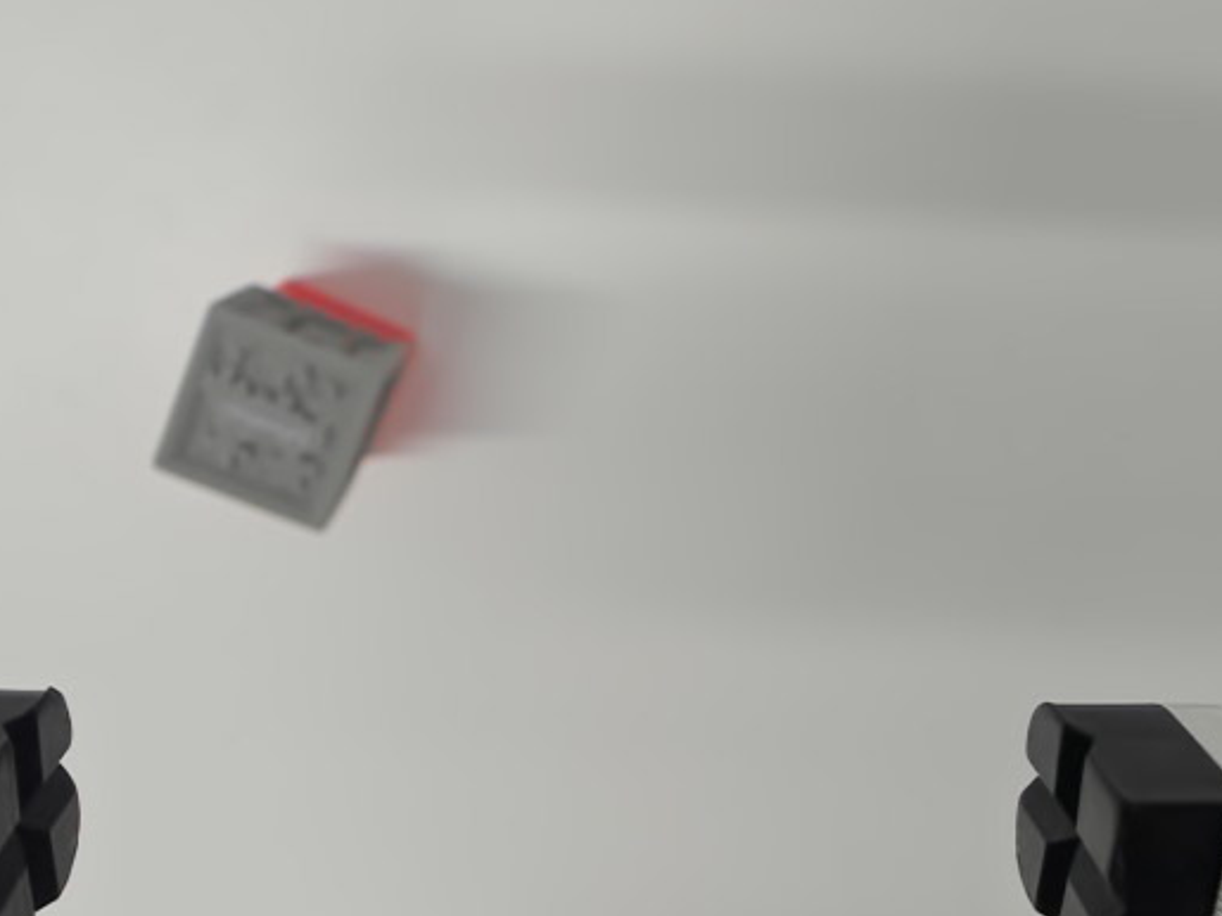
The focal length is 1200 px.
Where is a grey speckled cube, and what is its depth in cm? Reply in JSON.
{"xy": [285, 385], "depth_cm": 35.6}
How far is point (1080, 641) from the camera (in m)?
0.482
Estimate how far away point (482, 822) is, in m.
0.498
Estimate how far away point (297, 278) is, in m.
0.453
